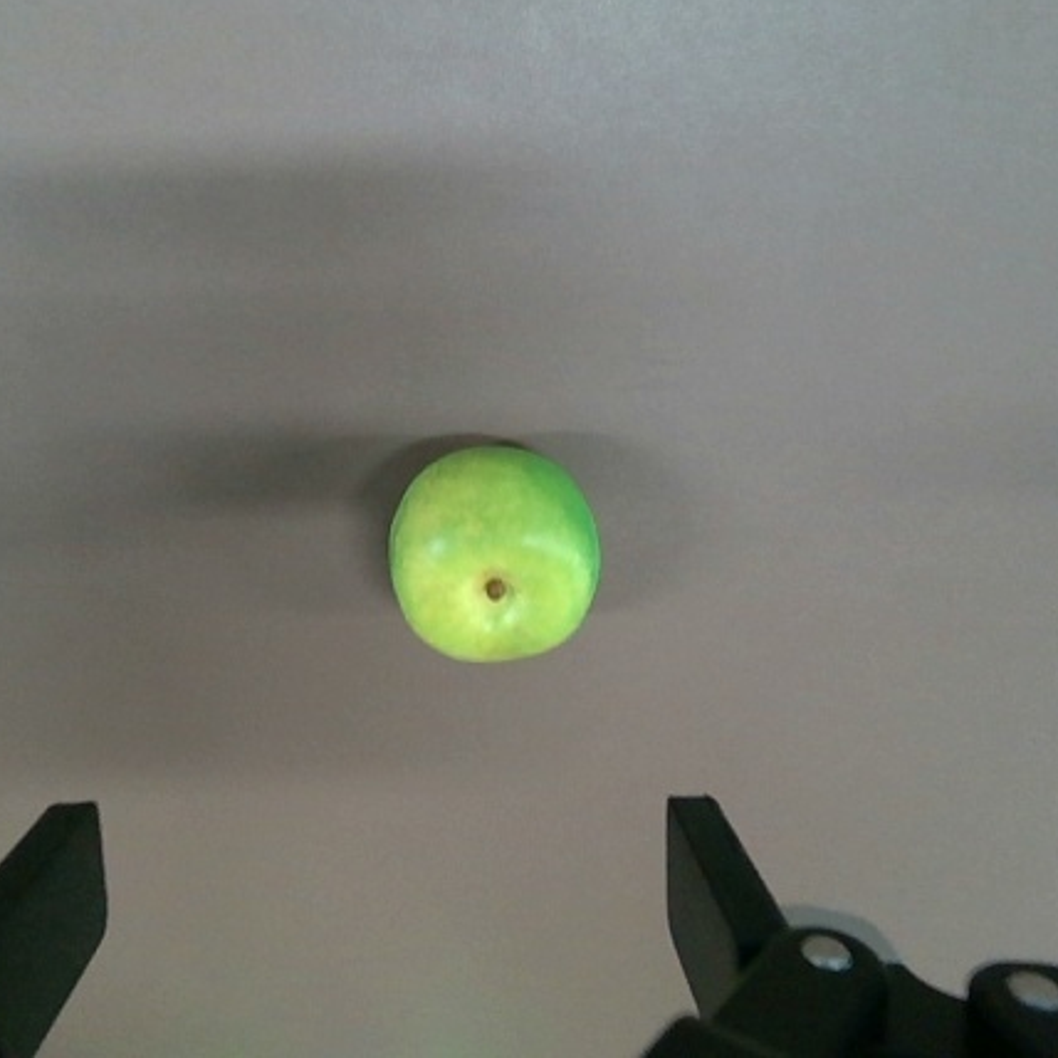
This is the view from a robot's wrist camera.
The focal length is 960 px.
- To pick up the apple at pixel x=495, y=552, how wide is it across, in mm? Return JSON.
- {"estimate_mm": 80}
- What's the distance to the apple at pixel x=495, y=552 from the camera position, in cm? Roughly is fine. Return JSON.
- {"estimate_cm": 35}
